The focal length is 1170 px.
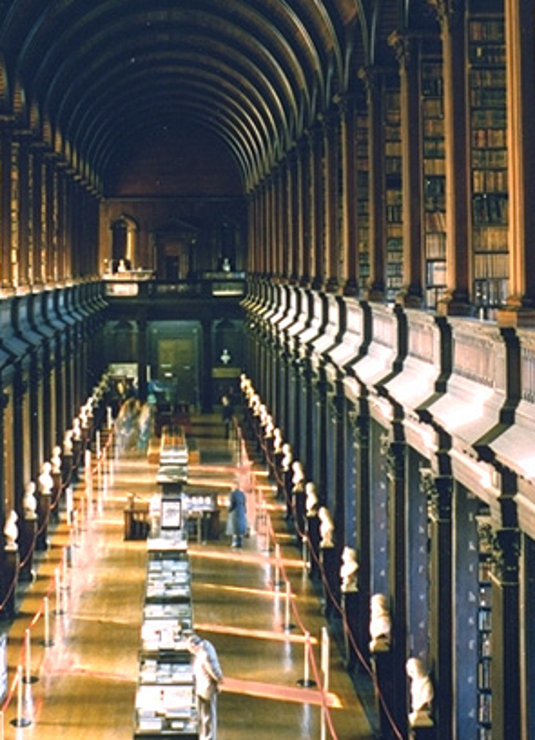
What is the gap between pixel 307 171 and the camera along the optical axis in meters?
24.0

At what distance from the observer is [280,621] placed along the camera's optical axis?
16.7m

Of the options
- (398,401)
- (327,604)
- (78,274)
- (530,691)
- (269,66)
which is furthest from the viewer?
(78,274)

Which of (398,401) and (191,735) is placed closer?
(191,735)

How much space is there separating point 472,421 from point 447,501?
1.38 metres

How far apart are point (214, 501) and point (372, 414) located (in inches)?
347

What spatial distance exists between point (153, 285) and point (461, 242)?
32.9m

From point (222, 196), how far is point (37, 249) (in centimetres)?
2023

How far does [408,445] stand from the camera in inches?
469

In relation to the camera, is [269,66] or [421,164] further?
[269,66]

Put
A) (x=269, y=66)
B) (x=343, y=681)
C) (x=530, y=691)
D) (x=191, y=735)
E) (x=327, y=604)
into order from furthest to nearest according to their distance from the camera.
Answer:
(x=269, y=66), (x=327, y=604), (x=343, y=681), (x=191, y=735), (x=530, y=691)

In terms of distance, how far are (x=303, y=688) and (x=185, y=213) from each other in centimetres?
3249

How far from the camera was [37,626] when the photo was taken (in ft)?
55.0

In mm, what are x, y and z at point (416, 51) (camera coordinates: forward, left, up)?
(12614, -1626, 3476)

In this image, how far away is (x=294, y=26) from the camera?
75.6ft

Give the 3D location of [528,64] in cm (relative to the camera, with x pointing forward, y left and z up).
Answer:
(846, -191, 224)

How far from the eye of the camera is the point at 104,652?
15359 mm

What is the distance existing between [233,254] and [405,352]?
3294 cm

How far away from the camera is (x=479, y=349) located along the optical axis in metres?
9.42

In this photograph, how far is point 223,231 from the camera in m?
44.8

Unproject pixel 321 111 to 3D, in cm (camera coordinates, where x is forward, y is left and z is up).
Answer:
(2081, -98, 464)

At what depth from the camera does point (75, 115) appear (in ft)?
104
